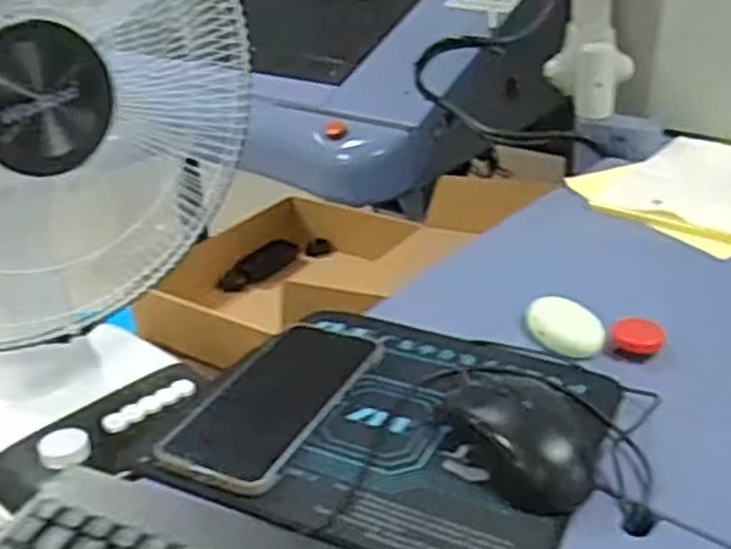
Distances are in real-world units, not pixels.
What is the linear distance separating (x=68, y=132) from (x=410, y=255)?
2.038ft

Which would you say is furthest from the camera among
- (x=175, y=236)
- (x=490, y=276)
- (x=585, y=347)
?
(x=175, y=236)

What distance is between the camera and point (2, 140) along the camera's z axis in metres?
0.705

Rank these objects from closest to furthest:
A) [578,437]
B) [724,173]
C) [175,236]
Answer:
[578,437]
[724,173]
[175,236]

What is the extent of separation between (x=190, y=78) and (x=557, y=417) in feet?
1.804

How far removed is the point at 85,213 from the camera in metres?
0.878

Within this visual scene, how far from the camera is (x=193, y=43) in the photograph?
83.0cm

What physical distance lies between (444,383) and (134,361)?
0.584m

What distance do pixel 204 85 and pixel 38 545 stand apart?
55.1 centimetres

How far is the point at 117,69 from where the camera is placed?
0.825 m

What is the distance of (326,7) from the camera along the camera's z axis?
7.808 feet

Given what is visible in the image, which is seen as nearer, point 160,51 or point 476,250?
point 476,250

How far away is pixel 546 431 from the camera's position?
46.0cm

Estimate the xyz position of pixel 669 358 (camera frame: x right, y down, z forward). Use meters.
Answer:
(0.230, 0.064, 0.626)

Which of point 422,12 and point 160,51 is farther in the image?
point 422,12

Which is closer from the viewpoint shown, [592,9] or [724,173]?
[724,173]

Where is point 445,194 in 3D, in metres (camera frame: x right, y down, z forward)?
(0.119, -0.118, 1.234)

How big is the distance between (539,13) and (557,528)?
4.647ft

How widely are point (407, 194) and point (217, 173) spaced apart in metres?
0.755

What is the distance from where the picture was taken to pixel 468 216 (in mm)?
1228

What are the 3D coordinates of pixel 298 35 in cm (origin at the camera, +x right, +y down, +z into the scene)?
(-19.8, -70.3, 246.7)

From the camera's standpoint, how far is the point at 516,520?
43.6 centimetres

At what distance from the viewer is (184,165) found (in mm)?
889
